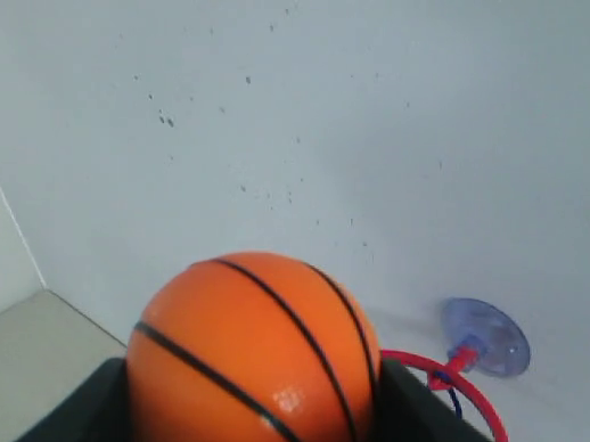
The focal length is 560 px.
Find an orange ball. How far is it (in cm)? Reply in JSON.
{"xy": [248, 392], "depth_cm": 9.7}
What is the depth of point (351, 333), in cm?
10.8
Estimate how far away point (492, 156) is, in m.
0.214
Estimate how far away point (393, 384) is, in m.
0.104
